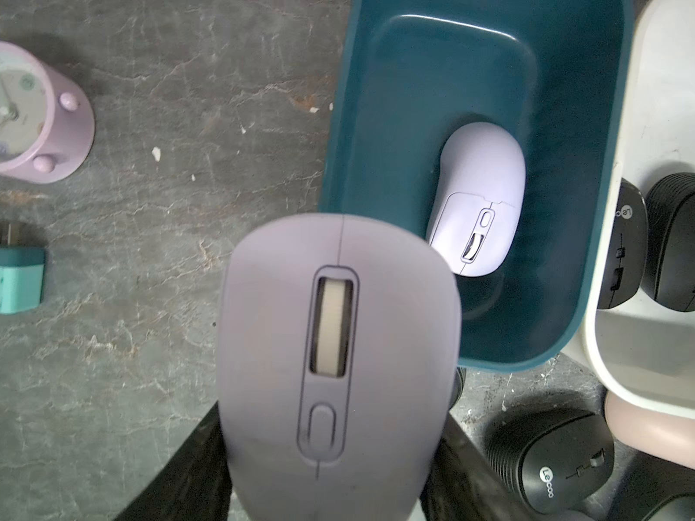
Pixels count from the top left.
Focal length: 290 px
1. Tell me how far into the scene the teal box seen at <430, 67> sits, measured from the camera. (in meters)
0.23
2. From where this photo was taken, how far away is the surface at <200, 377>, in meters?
0.23
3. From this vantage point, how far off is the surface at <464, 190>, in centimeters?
21
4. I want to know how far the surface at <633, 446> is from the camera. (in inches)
10
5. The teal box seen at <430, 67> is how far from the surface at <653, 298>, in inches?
9
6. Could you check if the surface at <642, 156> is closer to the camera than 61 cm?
yep
